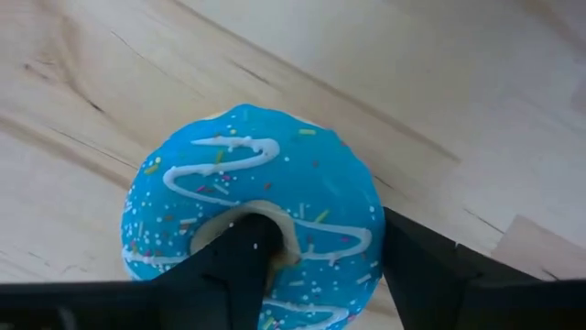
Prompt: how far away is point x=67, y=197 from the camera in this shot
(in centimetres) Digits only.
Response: 11.4

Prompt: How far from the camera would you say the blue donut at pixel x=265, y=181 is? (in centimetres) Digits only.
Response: 8.1

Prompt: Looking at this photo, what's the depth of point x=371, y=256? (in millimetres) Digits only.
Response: 86

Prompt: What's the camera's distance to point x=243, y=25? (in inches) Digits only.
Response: 4.1

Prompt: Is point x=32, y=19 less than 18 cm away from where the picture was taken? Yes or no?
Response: Yes.

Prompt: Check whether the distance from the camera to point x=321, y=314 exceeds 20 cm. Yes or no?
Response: No.

